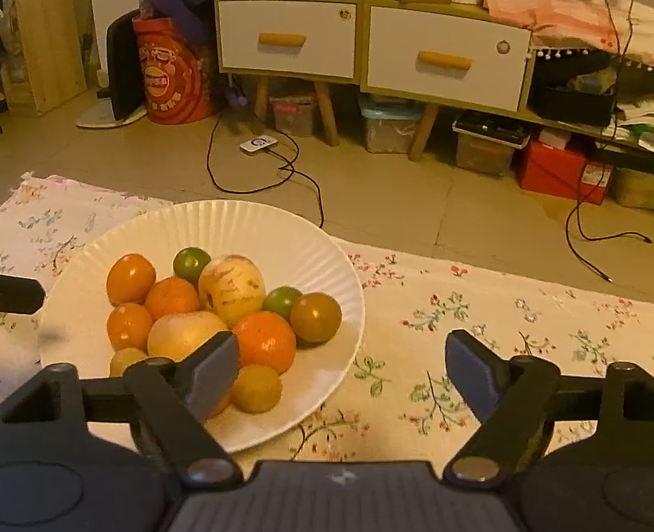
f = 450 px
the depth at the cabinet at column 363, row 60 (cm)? The depth is 95.3 centimeters.
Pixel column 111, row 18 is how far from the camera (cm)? 137.6 centimeters.
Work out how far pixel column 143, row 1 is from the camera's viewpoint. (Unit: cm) I'd say 110.5 centimeters.
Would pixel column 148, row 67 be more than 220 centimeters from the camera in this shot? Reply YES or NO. NO
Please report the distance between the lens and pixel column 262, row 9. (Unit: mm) That's 936 millimeters.
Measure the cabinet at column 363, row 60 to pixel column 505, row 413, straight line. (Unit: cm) ~101.2 centimeters
